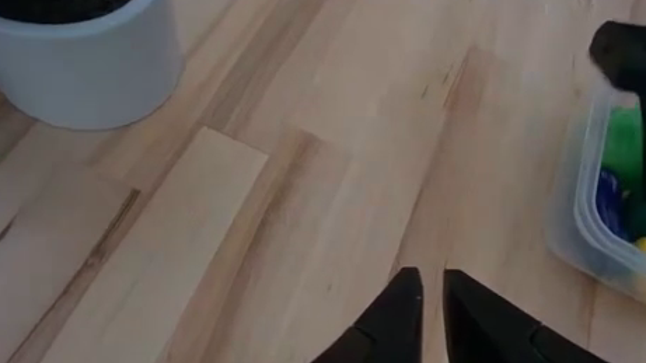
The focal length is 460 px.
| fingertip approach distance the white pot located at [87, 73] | 11.7 centimetres |
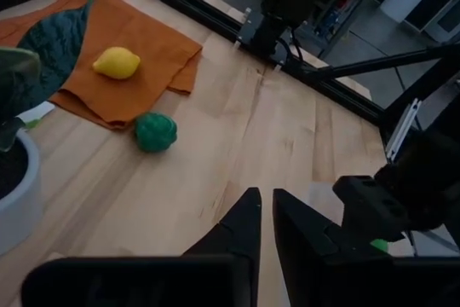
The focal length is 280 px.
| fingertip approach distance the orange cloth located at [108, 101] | 26.8 centimetres |
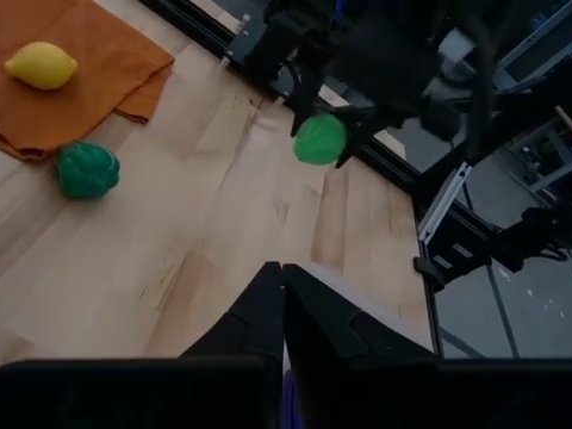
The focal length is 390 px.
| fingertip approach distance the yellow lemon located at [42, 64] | 28.9 centimetres |
